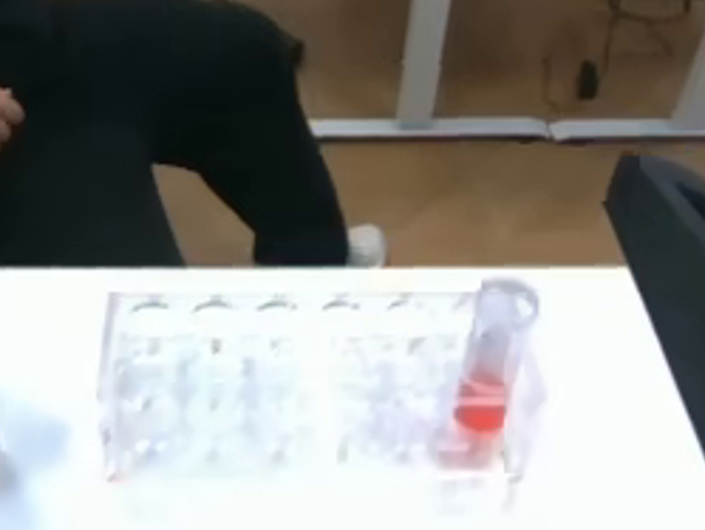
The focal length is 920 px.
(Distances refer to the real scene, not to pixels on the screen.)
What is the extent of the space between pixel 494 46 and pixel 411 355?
199.0 cm

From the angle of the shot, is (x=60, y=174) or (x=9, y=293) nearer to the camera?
(x=9, y=293)

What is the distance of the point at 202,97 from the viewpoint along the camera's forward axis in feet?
3.99

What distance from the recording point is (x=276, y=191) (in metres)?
1.40

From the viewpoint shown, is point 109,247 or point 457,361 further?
point 109,247

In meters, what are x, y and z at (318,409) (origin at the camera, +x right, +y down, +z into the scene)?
(-0.022, 0.084, 0.552)

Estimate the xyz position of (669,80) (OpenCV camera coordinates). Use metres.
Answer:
(0.732, -0.441, 2.324)

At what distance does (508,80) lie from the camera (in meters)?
2.27

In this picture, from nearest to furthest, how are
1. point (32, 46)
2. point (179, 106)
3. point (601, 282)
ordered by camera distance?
1. point (601, 282)
2. point (32, 46)
3. point (179, 106)

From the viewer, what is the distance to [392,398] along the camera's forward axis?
0.56m

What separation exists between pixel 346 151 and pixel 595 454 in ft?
4.86

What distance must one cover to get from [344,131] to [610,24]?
920 millimetres

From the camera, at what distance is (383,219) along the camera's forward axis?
184.5 centimetres

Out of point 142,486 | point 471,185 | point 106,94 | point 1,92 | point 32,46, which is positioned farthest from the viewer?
point 471,185

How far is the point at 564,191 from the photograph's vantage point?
1959 mm

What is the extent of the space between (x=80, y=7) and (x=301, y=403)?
0.78m

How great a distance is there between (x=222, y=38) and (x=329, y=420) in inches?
31.13

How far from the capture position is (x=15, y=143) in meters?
0.96

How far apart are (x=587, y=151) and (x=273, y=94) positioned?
0.98 meters

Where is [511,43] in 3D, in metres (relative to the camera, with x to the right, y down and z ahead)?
(0.391, -0.566, 2.422)

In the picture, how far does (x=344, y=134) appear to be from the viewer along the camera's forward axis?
2.02 m

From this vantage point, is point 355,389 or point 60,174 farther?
point 60,174

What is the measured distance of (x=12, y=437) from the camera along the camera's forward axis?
0.52 m
